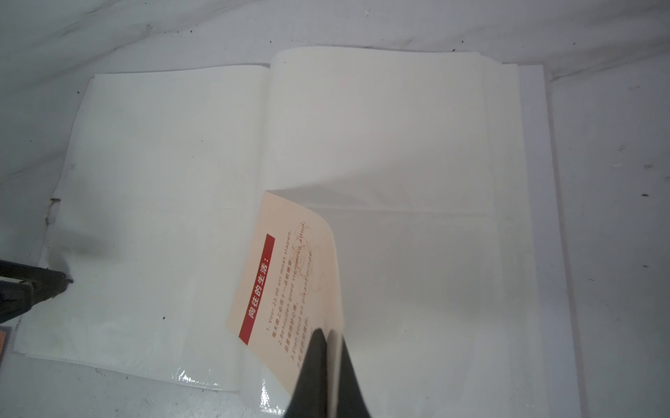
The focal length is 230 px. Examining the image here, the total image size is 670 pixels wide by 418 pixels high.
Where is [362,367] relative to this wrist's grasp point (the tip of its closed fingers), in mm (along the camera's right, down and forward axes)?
(23, 44, 55)

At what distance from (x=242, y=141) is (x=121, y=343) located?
172 mm

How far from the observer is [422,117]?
183mm

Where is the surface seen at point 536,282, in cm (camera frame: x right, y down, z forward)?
(13.8, 4.5, 15.3)

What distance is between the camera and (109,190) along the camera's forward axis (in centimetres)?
20.4

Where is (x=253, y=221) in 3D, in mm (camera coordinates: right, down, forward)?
(-55, 9, 180)

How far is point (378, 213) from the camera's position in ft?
0.563

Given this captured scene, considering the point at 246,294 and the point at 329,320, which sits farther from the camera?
the point at 246,294

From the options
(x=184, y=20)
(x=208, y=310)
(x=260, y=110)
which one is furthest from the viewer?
(x=184, y=20)

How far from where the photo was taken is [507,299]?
0.153 metres

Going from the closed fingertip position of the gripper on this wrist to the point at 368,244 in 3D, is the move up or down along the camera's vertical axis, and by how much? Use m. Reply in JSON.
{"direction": "up", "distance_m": 0.027}

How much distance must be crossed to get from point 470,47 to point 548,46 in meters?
0.057

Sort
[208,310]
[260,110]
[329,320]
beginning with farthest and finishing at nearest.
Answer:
[260,110]
[208,310]
[329,320]

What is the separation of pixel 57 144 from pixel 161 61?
0.404 ft

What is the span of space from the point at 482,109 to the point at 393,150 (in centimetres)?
7.4

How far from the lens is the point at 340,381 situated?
0.066 metres

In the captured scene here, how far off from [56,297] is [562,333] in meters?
0.371

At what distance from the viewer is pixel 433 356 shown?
0.490 ft

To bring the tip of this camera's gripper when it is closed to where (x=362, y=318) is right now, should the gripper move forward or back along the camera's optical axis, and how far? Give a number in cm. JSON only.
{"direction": "forward", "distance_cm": 6.2}

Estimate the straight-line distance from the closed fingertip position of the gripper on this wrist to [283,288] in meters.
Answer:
0.042

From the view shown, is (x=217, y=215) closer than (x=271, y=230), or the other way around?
(x=271, y=230)

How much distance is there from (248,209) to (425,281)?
0.138 meters

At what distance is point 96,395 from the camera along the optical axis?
6.81 inches

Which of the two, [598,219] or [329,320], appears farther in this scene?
[598,219]

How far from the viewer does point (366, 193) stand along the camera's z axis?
0.176 metres

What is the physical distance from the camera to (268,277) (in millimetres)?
140

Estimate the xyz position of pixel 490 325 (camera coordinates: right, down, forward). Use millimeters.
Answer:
(107, 70, 151)
